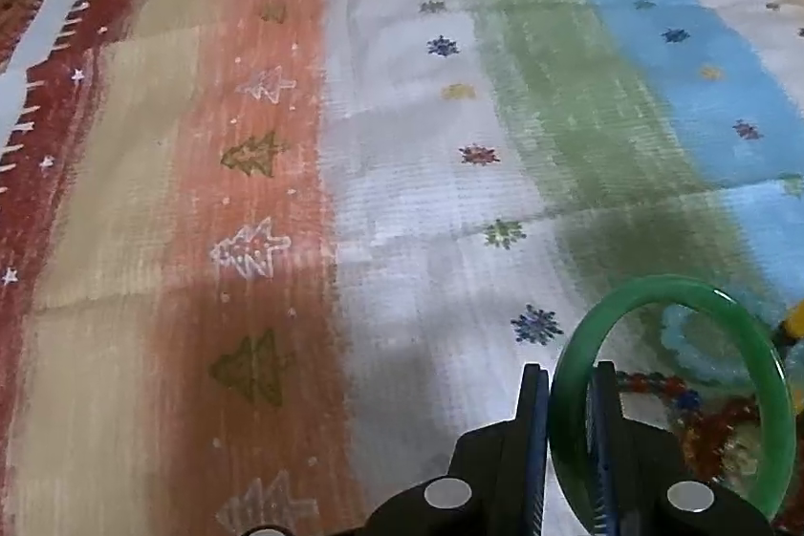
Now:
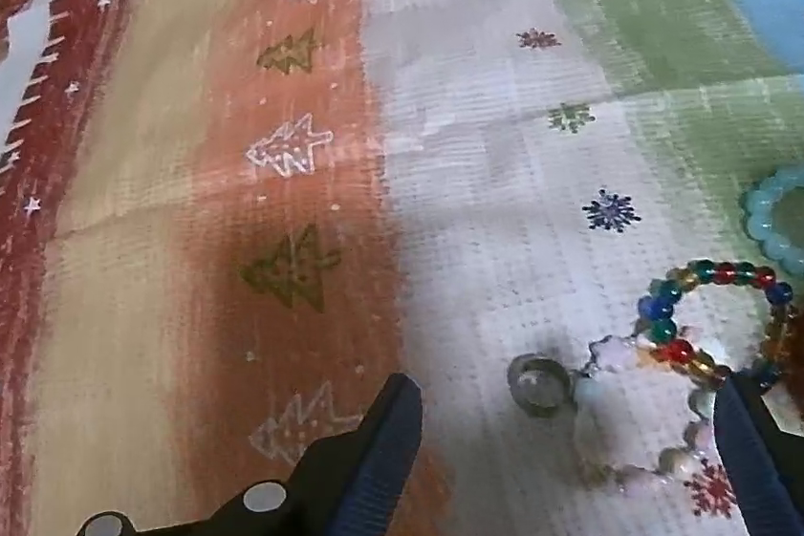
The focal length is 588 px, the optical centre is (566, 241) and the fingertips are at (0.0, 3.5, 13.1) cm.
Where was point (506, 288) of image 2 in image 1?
[441, 394]
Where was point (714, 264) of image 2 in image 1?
[628, 374]
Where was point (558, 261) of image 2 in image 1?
[488, 371]
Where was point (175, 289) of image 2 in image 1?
[146, 376]
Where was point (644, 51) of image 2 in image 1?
[577, 168]
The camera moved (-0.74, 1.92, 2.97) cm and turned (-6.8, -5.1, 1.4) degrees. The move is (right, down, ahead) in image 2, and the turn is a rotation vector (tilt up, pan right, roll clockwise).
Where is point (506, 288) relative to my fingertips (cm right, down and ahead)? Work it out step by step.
Same point in image 1: (441, 394)
Lens distortion: too large to triangulate
Depth by eye: about 22.1 cm
Right of the camera = (x - centre x) * depth / focal length = (506 - 566) * 22.1 / 588 = -2.3 cm
Down from the camera = (y - centre y) * depth / focal length = (288 - 241) * 22.1 / 588 = 1.8 cm
From the fingertips = (right, down, depth) - fingertips = (-2.3, 1.8, 22.1) - (0.0, 3.5, 13.1) = (-2.3, -1.7, 9.0) cm
Between the fingers? no
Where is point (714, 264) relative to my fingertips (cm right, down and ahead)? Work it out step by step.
Same point in image 1: (628, 374)
Lens distortion: too large to triangulate
Depth by eye: about 23.3 cm
Right of the camera = (x - centre x) * depth / focal length = (714 - 566) * 23.3 / 588 = 5.9 cm
Down from the camera = (y - centre y) * depth / focal length = (264 - 241) * 23.3 / 588 = 0.9 cm
From the fingertips = (right, down, depth) - fingertips = (5.9, 0.9, 23.3) - (0.0, 3.5, 13.1) = (5.9, -2.6, 10.2) cm
Between the fingers? no
